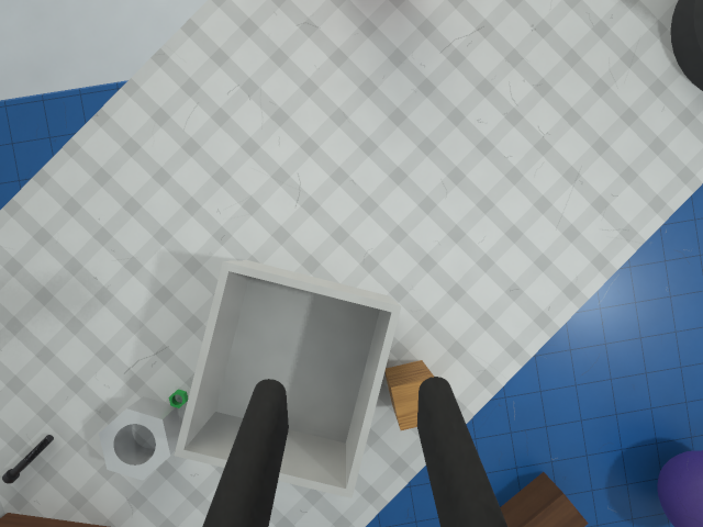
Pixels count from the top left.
How far do the fingertips need to slide left or right to match up with the block at 406,391? [cm] Just the number. Count left as positive.

-3.1

How should I move — left/right, up/down — so the gripper aims at the nut at 127,448? [cm] Just the number. Use signs: + is left and down.

[13.9, 12.2]

how much do i slide the jaws over and up or down so they're lined up on the bolt
[cm] Just the number. Positive means left and down.

[20.3, 13.1]

How far from the tips of my gripper is the spot at pixel 81,461? [cm] Just the number.

25.4

How far is it from the fingertips to the bin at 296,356? [cm] Just the number.

16.4

In which lateral direction, left or right, does the spot at pixel 666,358 sit relative to the gripper?

right

